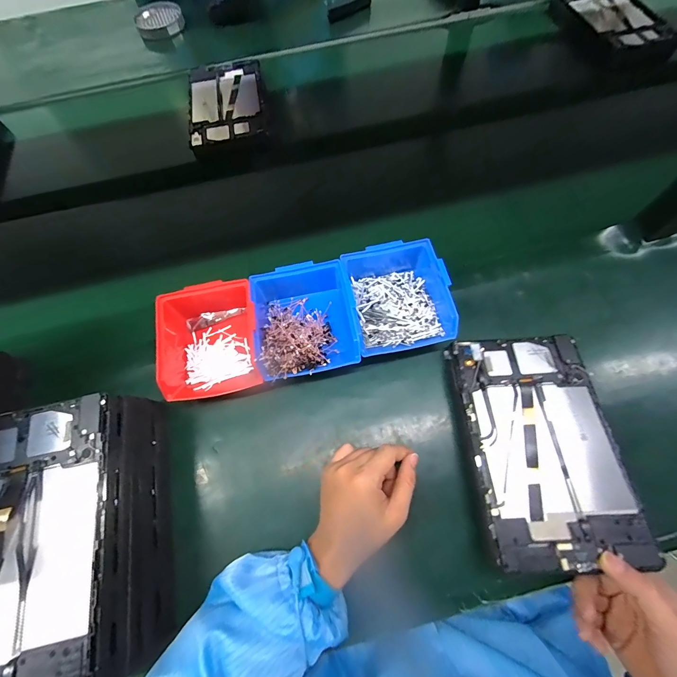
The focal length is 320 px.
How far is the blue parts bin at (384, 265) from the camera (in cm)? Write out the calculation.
Endpoints: (389, 242), (413, 349)
Real span ≈ 14.8 cm
Span in pixels = √((413 - 389)² + (349 - 242)²) = 110 px
Distance = focal length × real span / span in pixels = 320 × 14.8 / 110 = 43.1 cm
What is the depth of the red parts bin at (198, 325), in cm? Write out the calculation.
Endpoints: (209, 282), (209, 398)
Real span ≈ 15.3 cm
Span in pixels = 398 - 282 = 116 px
Distance = focal length × real span / span in pixels = 320 × 15.3 / 116 = 42.2 cm
